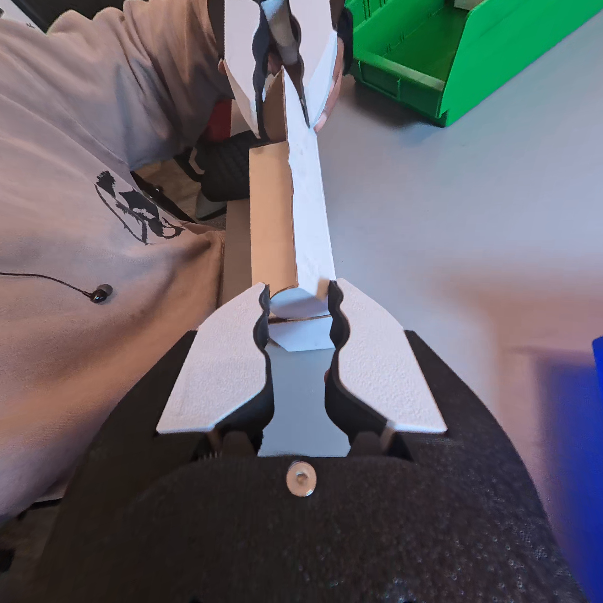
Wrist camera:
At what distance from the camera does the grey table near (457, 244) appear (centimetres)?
Estimated at 23.9 centimetres.
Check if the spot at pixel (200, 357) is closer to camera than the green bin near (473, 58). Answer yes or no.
yes
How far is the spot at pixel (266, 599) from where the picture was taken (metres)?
Looks like 0.037 metres.
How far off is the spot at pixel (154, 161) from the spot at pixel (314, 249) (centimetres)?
Somewhere around 43.4 centimetres.
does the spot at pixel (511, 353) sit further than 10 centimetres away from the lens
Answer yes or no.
yes
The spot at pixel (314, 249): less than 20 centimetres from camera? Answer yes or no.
yes
